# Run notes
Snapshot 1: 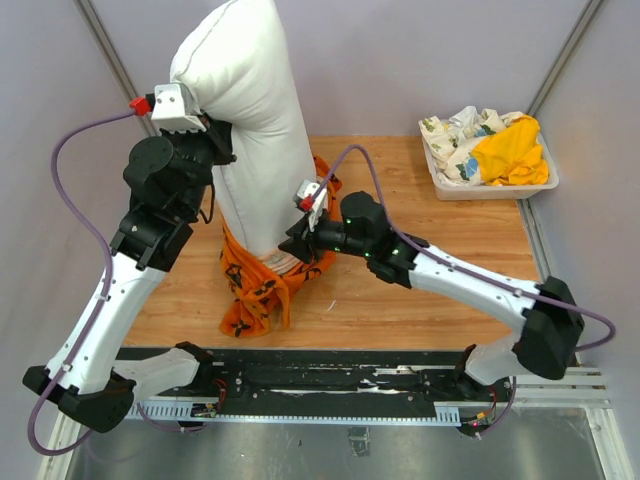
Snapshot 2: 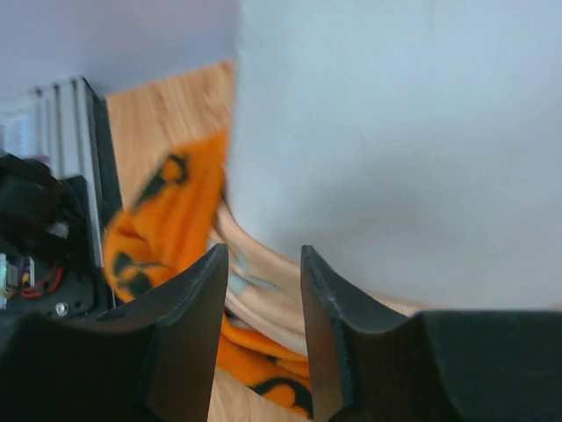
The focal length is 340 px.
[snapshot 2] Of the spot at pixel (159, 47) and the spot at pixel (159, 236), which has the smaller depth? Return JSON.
{"result": "spot at pixel (159, 236)"}
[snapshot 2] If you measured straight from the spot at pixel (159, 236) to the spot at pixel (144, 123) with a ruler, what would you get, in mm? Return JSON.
{"result_mm": 361}
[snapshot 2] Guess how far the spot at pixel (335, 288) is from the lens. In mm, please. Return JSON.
{"result_mm": 95}
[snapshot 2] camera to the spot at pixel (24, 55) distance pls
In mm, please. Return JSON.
{"result_mm": 524}
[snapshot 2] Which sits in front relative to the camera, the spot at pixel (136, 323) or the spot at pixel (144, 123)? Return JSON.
{"result": "spot at pixel (136, 323)"}
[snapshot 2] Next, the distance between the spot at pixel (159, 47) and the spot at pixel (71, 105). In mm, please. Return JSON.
{"result_mm": 175}
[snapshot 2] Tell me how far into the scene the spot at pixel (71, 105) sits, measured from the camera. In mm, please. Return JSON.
{"result_mm": 555}
